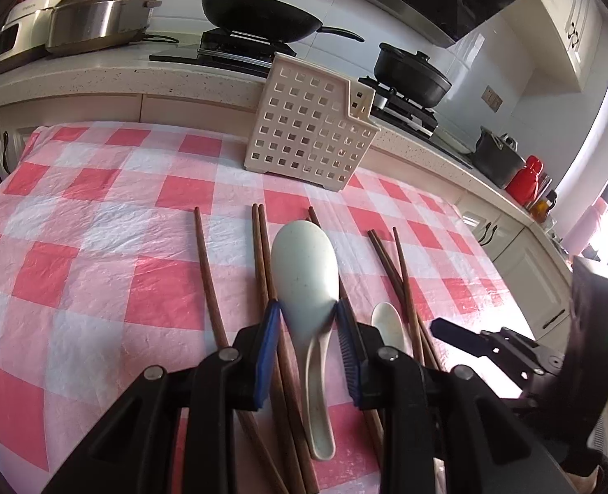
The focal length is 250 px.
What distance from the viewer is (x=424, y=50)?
29.10 inches

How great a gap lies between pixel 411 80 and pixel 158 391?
0.74 metres

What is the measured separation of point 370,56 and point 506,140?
617 mm

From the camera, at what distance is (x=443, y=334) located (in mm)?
180

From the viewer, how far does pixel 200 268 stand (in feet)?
0.60

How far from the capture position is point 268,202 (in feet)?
0.89

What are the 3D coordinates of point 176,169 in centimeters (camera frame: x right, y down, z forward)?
(-14.6, -8.8, 25.4)

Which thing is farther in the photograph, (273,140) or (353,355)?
(273,140)

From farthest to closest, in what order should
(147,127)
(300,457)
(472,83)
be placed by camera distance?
(472,83) → (147,127) → (300,457)

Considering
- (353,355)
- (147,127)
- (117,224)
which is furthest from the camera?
(147,127)

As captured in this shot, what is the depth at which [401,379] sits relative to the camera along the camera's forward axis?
0.206 feet

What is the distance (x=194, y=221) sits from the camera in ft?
0.70

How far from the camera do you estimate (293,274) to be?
12.9cm

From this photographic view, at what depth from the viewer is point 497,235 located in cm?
80.2

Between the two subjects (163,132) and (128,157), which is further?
(163,132)

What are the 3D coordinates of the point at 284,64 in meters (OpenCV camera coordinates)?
(-0.020, -0.186, 0.210)

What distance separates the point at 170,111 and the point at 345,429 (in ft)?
1.42

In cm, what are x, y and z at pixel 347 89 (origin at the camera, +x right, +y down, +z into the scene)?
(4.7, -17.2, 23.6)

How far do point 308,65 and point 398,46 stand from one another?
0.88 m

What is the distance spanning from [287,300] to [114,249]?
147 mm

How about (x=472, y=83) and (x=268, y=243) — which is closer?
(x=268, y=243)

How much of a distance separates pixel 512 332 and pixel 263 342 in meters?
0.20

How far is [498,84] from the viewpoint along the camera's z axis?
0.84 metres
